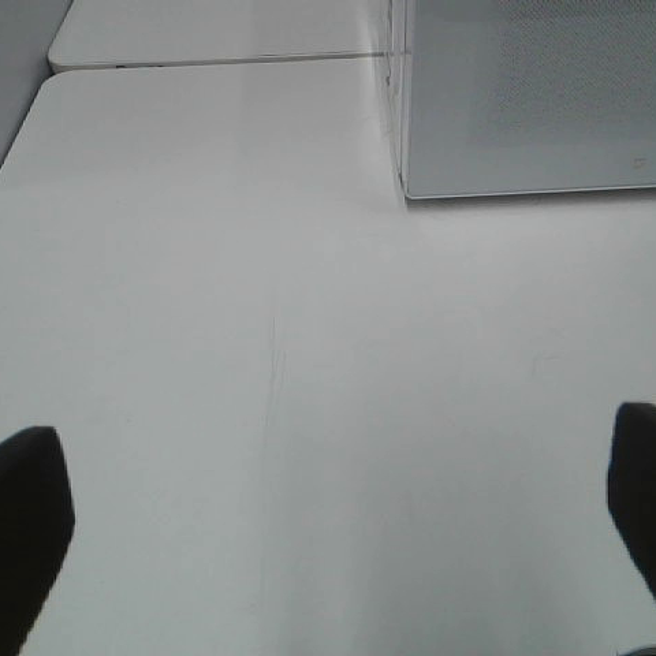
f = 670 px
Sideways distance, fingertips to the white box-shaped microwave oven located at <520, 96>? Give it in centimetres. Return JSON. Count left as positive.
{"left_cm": -12.6}
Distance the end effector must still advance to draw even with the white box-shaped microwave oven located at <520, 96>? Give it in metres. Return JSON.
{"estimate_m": 0.379}
